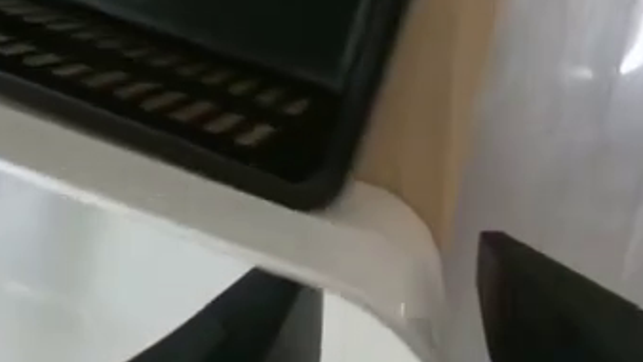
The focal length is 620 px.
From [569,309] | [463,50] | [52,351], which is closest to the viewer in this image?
[569,309]

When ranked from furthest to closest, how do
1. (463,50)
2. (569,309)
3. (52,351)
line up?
(52,351) → (463,50) → (569,309)

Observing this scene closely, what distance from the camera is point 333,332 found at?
226 millimetres

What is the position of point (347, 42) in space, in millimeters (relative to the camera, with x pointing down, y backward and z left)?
(-48, -212, -9)

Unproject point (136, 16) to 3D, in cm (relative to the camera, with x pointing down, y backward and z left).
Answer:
(-6.1, -22.9, 6.9)

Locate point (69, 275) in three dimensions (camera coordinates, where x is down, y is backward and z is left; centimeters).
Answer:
(3.8, -25.9, 10.3)

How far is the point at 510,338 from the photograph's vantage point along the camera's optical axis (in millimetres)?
89

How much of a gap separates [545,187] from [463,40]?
72 millimetres

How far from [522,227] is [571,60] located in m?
0.066

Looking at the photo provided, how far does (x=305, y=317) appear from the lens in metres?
0.084

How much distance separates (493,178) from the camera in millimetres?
237

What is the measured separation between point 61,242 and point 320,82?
128 mm

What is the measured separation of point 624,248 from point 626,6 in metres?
0.090

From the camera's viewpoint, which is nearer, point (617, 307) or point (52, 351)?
point (617, 307)

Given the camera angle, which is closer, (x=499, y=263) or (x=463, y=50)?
(x=499, y=263)

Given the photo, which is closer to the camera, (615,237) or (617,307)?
(617,307)

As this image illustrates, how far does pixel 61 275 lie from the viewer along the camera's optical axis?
0.260m

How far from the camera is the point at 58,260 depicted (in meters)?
0.259

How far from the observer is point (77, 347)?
26.5cm

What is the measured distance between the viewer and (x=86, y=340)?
26.3 centimetres

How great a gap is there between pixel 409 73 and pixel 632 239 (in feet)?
0.356

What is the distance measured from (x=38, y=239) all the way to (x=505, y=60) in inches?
7.89

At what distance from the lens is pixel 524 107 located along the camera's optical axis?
0.229 m
